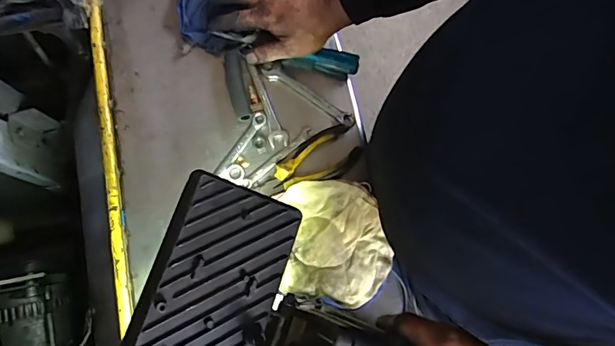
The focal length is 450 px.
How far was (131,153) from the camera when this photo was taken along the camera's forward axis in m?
0.571

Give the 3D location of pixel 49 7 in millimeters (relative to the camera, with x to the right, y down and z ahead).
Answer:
(-360, -231, 616)

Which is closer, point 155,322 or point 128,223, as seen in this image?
point 155,322

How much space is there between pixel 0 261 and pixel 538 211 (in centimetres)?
111.9

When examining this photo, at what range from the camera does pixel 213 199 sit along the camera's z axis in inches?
13.74

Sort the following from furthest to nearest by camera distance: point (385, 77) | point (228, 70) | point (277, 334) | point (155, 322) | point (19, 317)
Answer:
point (385, 77)
point (19, 317)
point (228, 70)
point (277, 334)
point (155, 322)

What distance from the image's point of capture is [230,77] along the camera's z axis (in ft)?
1.912

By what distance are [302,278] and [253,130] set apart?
0.194 metres

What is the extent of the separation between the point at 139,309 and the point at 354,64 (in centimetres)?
39.7

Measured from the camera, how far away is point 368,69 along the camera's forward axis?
60.21 inches

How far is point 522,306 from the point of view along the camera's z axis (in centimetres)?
32.1

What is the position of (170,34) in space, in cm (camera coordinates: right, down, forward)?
(-18.5, -18.6, 59.7)

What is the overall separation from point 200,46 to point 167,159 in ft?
0.513

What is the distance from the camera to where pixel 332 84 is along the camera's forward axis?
60.7cm

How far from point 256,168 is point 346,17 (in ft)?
0.705

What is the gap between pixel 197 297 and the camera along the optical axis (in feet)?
1.101

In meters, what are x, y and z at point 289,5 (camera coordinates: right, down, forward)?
(-0.022, -0.203, 0.540)

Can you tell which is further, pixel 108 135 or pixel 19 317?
pixel 19 317

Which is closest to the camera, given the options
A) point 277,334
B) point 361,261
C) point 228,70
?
point 277,334

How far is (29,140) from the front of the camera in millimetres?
785

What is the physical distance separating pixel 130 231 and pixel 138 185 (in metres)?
0.059

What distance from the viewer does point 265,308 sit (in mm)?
358

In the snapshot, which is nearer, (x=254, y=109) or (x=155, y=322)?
(x=155, y=322)
